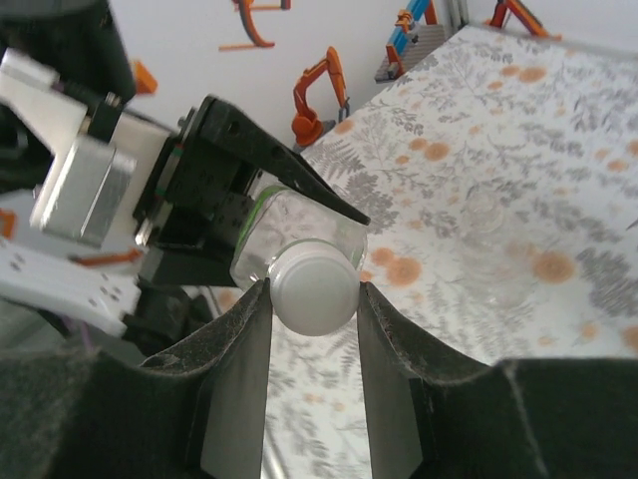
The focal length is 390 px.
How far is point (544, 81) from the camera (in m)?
0.612
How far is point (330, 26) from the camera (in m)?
0.739
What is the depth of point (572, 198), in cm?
47.9
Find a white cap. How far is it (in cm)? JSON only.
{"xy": [313, 278], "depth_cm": 14.1}
